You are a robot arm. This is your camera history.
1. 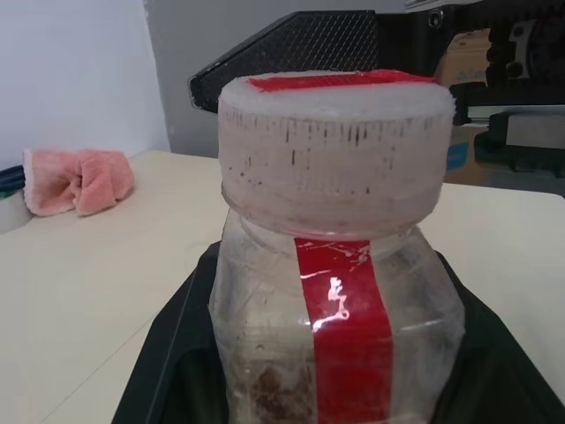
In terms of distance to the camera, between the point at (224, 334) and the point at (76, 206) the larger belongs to the point at (76, 206).
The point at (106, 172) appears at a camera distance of 483 mm.
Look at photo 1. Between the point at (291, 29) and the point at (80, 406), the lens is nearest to the point at (291, 29).
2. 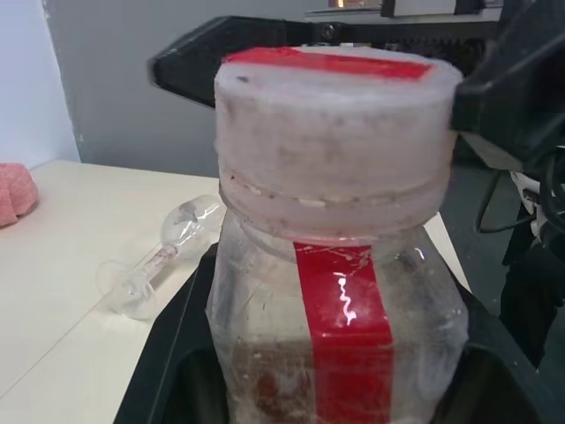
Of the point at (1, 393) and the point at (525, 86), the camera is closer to the point at (525, 86).
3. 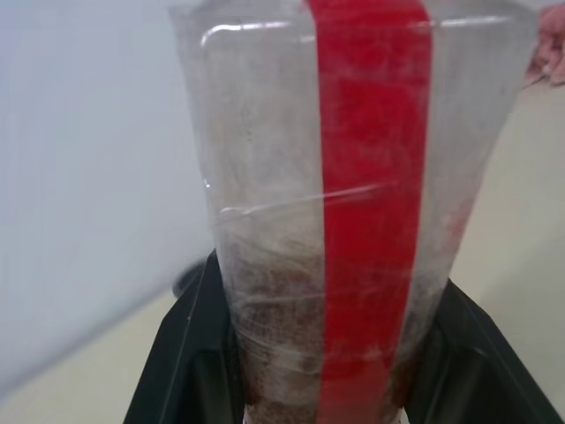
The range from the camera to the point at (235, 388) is 60 mm.
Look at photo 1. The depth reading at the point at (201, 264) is 73 mm.
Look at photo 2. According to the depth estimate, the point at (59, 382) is 273 mm from the camera.
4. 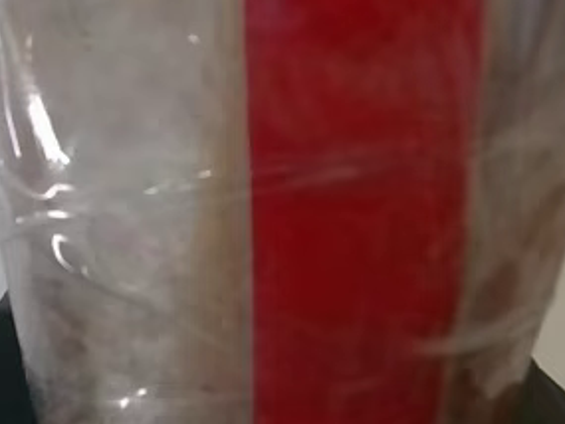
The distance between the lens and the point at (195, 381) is 62 mm.
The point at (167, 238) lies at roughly 61 mm from the camera.
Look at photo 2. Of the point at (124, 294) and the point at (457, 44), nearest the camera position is the point at (457, 44).
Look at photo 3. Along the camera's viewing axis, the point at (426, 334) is 64 mm out.
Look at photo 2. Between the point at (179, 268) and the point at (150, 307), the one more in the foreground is the point at (150, 307).
